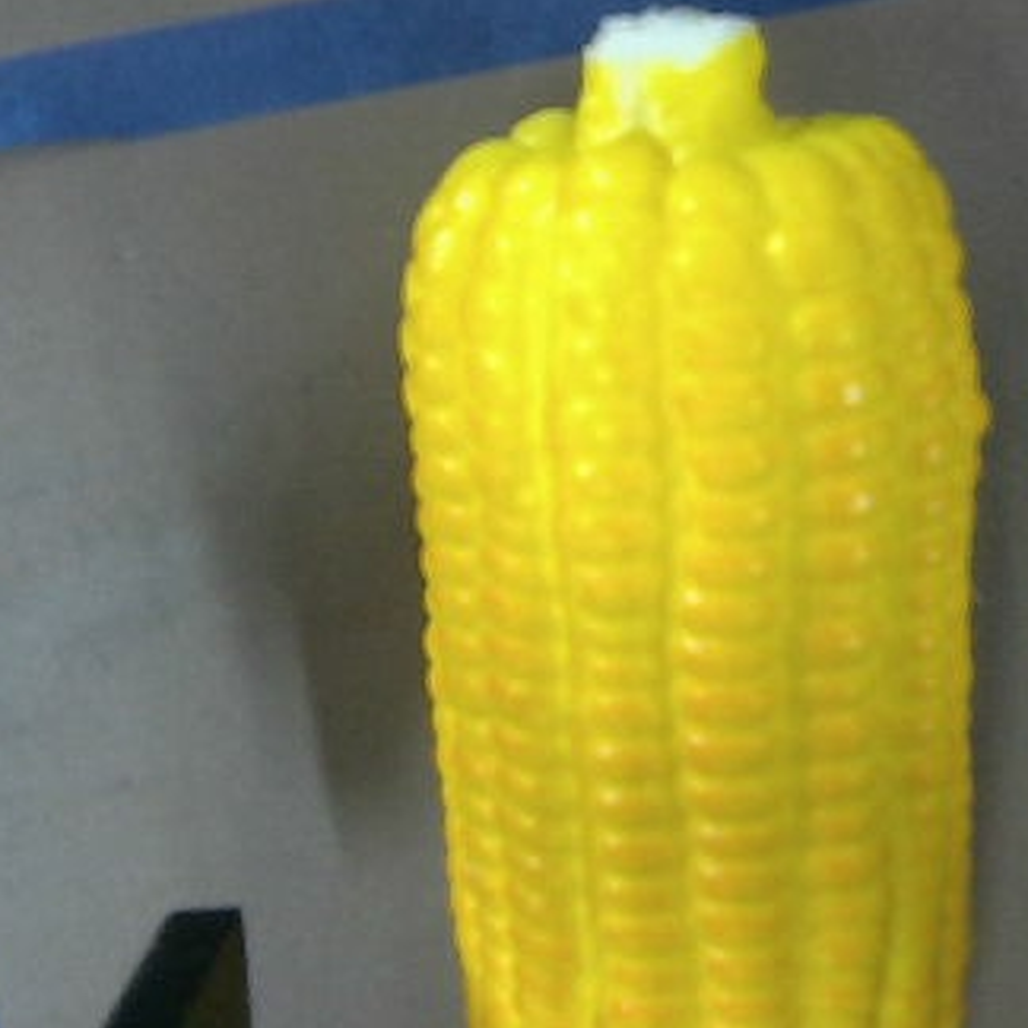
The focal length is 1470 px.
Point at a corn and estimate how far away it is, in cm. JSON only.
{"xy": [693, 369], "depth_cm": 11.6}
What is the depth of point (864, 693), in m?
0.12
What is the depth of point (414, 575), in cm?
16.2
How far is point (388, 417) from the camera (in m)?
0.16
